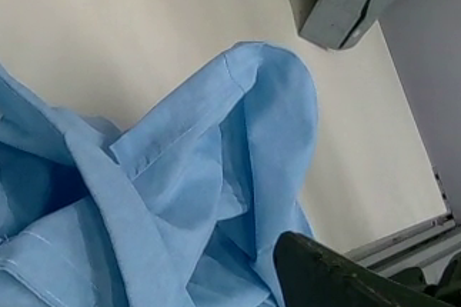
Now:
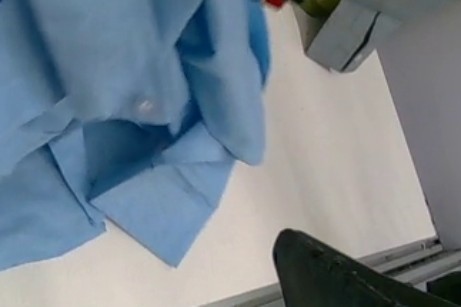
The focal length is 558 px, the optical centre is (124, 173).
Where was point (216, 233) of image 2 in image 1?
hidden
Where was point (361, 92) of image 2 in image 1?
[363, 68]
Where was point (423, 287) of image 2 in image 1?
[434, 270]
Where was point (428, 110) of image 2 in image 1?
[436, 80]
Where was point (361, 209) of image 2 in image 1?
[364, 193]
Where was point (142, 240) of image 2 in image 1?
hidden
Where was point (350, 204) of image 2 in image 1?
[352, 190]
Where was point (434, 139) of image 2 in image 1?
[443, 110]
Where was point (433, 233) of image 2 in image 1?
[444, 209]
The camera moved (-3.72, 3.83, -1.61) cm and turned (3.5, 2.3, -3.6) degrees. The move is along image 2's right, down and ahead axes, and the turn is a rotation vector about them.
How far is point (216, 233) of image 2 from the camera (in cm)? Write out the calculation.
In image 1: hidden, so can't triangulate
Depth by eye ~ 52.6 cm
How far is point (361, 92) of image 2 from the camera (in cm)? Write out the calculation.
In image 1: (363, 68)
Lens distortion: small
Corrected for the turn = (363, 68) rotated by (-3.5, -2.3, 3.6) degrees = (340, 118)
Shift in y = 118 - 92 = 26 px
Pixels from centre = 118 - 173 = -55 px
Depth = (focal length * move down - pixels from centre * move ahead) / shift = (558 * 3.83 - (-55) * (-1.61)) / 26 = (2137.14 - 88.55) / 26 = 2048.59 / 26 = 78.8 cm
